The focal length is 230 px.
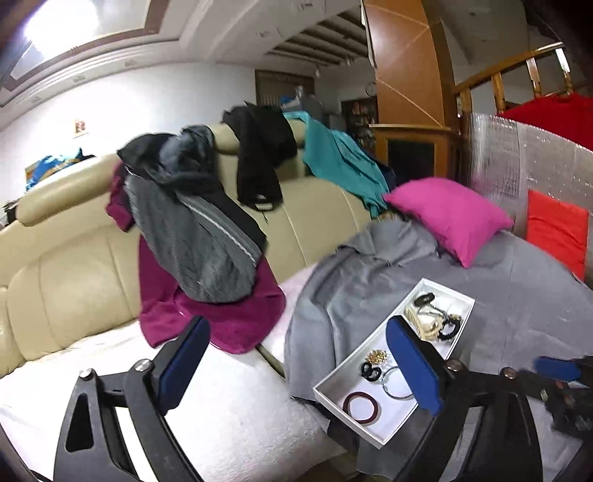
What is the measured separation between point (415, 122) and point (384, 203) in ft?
1.73

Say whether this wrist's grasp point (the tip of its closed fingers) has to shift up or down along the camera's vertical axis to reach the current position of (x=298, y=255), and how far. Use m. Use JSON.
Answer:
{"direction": "up", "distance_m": 0.034}

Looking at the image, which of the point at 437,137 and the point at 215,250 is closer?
the point at 215,250

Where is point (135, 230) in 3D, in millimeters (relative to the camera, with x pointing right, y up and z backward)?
(-447, 67, -518)

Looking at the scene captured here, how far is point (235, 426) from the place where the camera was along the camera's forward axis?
0.849 feet

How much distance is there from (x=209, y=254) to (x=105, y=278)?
31.0cm

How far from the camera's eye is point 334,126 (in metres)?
4.30

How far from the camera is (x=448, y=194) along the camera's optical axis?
1.985 feet

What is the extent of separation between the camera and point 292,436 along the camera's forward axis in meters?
0.26

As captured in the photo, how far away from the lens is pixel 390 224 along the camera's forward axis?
73.4 cm

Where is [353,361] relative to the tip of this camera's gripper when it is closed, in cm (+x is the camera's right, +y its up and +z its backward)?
(9.4, -13.8, -20.4)

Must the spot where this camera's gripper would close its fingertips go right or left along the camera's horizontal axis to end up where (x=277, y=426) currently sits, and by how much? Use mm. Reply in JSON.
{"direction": "left", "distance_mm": 28}

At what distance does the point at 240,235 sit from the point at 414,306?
40.9cm

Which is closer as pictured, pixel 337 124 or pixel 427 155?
pixel 427 155

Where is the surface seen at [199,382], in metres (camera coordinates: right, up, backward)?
(-0.166, -0.218, -0.320)

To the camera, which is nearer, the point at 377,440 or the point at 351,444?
the point at 377,440

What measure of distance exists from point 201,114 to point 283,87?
1893mm

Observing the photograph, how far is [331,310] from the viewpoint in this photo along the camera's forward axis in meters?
0.46

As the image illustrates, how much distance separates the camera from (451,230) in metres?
0.56

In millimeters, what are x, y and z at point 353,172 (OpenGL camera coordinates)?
(223, 319, -829)

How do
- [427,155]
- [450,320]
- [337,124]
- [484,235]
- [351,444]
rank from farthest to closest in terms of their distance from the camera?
[337,124]
[427,155]
[484,235]
[450,320]
[351,444]

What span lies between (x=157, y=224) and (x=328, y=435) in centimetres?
56.3

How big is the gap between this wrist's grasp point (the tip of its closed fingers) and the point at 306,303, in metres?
0.33

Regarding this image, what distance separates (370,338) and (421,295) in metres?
0.18

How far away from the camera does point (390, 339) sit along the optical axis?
107 millimetres

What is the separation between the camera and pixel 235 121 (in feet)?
2.02

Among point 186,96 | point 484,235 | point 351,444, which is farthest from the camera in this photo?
point 186,96
